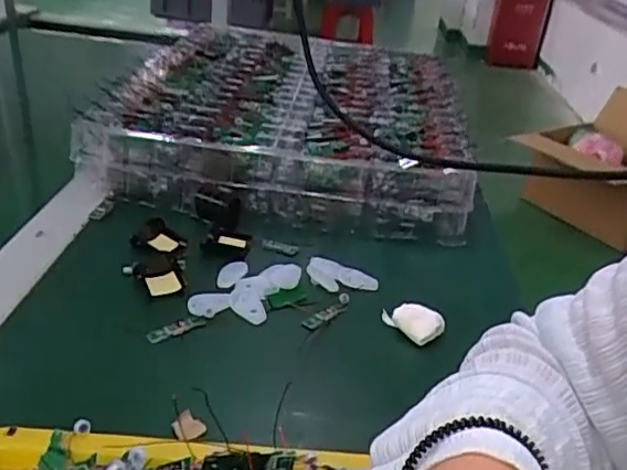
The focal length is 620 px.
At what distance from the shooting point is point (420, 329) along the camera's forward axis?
47.4 cm

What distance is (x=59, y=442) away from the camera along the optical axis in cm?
32.6

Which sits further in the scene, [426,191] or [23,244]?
[426,191]

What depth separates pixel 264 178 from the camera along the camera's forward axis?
65.3 centimetres

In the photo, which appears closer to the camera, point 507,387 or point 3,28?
point 507,387

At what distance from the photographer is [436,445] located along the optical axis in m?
0.236

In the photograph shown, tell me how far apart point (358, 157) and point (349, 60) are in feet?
1.419

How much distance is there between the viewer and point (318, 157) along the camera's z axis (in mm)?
612

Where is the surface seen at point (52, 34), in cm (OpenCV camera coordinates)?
(-54.2, -41.6, 129.6)

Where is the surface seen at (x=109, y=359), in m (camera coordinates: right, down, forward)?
(-0.141, 0.086, 0.432)

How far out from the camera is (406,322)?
0.477 m

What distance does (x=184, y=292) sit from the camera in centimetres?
50.0

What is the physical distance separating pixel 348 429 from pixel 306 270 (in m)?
0.168

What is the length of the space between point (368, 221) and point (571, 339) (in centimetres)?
32.7

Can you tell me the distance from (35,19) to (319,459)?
3.988ft

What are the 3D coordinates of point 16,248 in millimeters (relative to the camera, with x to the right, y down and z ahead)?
(-254, 12, 534)

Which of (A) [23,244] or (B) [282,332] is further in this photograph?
(A) [23,244]

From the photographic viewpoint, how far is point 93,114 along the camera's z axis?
0.621 m

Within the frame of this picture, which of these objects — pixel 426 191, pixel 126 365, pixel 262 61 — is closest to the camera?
pixel 126 365

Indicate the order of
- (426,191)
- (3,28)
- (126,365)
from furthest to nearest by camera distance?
(3,28), (426,191), (126,365)

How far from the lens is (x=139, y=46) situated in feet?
4.107

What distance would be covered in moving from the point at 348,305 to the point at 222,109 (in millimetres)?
308

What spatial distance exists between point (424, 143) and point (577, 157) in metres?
1.829
